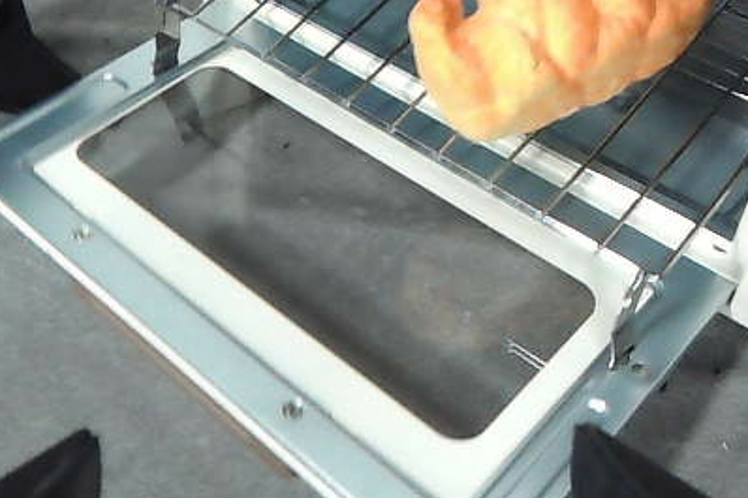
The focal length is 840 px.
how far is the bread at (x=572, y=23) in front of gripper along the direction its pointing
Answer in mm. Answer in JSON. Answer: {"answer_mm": 182}
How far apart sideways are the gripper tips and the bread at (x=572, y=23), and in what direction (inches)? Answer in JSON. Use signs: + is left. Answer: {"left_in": -3.0}
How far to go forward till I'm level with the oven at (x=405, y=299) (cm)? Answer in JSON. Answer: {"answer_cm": 24.7}
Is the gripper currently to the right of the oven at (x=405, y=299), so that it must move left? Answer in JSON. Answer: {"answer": false}
